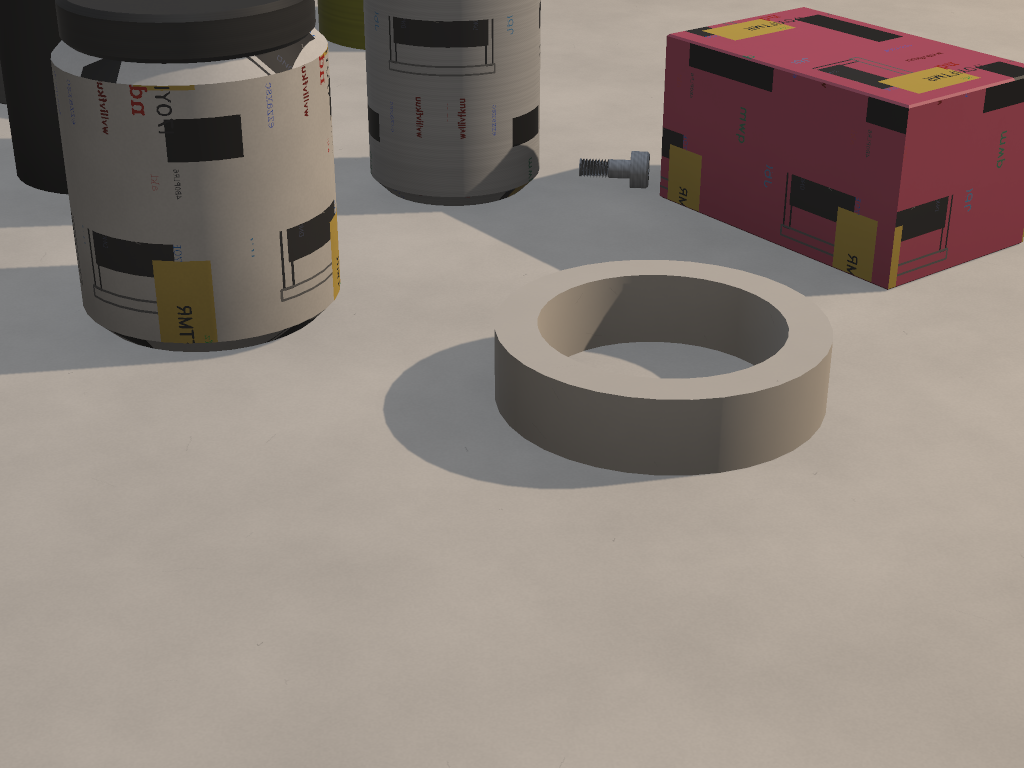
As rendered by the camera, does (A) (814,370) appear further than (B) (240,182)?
No

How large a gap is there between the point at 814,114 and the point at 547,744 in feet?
0.996

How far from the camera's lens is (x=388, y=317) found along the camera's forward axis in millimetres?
543

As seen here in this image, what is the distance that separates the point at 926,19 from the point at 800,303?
490 millimetres

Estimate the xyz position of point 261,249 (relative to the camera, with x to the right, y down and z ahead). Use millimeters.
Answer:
(-80, -43, 503)

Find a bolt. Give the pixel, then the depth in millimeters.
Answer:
(620, 168), 655 millimeters

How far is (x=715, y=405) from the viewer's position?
0.437 meters

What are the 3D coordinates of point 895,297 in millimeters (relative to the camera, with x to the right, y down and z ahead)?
(135, -31, 558)

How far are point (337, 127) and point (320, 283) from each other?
22.5 cm

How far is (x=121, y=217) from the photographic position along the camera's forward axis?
495 millimetres

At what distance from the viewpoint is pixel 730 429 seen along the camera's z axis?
17.39 inches

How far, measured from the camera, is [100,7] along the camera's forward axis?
47.5 cm

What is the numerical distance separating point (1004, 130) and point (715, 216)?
0.114 meters

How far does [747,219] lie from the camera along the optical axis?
0.612 metres

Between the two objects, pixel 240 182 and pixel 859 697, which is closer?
pixel 859 697

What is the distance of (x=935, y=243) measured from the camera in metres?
0.570

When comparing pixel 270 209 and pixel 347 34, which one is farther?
pixel 347 34

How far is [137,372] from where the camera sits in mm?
504

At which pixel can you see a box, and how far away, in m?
(846, 142), 0.560 m
